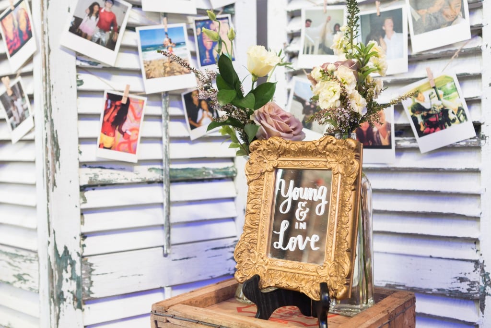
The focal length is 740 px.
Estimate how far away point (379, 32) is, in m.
1.278
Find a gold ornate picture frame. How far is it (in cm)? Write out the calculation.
Location: (301, 214)
Endpoints: (292, 289), (310, 142)
Span in pixels = √((310 − 292)² + (289 − 142)²) = 148 px
Real span ≈ 20.4 cm
Depth = focal length × real span / span in pixels = 740 × 20.4 / 148 = 102.0 cm
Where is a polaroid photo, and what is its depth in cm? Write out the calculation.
Location: (438, 113)
Endpoints: (425, 78), (450, 143)
Span in pixels = √((450 − 425)² + (143 − 78)²) = 70 px
Real span ≈ 11.5 cm
Depth = focal length × real span / span in pixels = 740 × 11.5 / 70 = 121.6 cm
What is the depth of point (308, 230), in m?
1.008
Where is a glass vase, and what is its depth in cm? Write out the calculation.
Location: (361, 255)
Endpoints: (355, 134), (355, 314)
Span in pixels = 314 − 134 = 180 px
Real span ≈ 26.1 cm
Depth = focal length × real span / span in pixels = 740 × 26.1 / 180 = 107.3 cm
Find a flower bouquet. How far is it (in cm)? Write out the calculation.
Location: (239, 103)
Endpoints: (202, 30), (272, 136)
Span in pixels = √((272 − 202)² + (136 − 30)²) = 127 px
Real span ≈ 18.7 cm
Depth = focal length × real span / span in pixels = 740 × 18.7 / 127 = 109.0 cm
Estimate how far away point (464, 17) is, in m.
1.196
